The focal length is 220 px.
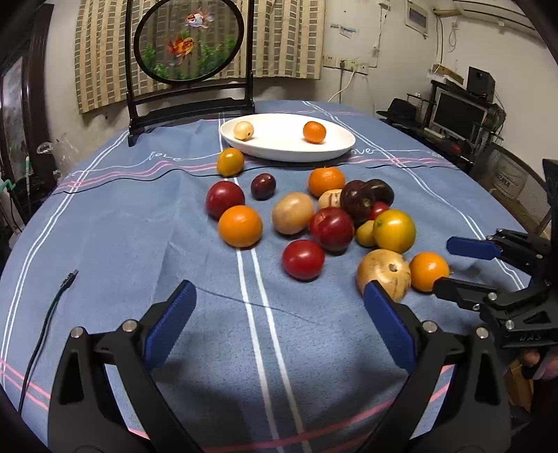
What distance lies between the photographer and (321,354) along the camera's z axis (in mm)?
119

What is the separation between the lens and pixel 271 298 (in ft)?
0.498

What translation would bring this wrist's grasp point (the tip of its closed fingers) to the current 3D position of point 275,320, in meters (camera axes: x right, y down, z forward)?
(-0.002, 0.033, 0.008)

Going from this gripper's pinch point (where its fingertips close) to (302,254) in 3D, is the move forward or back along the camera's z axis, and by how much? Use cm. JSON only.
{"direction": "forward", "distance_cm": 3.0}

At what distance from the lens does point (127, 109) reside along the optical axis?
90.5cm

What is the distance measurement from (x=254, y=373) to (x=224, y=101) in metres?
0.625

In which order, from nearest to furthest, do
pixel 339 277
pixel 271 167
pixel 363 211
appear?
pixel 339 277 → pixel 363 211 → pixel 271 167

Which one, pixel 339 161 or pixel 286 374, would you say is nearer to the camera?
pixel 286 374

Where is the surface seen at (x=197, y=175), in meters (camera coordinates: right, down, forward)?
(-0.120, -0.069, 0.298)

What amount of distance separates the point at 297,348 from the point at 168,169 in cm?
30.0

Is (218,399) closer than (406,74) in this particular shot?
Yes

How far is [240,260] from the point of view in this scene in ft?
0.586

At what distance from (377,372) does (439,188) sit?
1.086 ft

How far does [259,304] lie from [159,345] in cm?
9.0

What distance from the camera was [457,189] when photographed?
0.993 ft

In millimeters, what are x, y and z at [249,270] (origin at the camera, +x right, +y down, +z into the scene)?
(-24, 39, 171)

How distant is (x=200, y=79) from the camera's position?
46.7 cm

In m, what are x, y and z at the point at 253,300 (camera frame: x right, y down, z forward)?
(-0.019, 0.058, 0.150)

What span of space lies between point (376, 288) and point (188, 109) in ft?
2.026

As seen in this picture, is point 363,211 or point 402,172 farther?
point 402,172

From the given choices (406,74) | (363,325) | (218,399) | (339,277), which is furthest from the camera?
(406,74)

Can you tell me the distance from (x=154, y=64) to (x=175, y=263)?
56.1 centimetres

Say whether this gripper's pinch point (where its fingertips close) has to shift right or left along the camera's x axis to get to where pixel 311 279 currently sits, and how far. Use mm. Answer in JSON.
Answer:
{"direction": "right", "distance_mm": 27}

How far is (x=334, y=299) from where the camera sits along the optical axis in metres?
0.151

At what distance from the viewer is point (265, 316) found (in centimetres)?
14.0

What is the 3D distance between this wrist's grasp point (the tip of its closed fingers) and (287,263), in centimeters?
3.3

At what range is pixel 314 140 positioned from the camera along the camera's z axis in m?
0.390
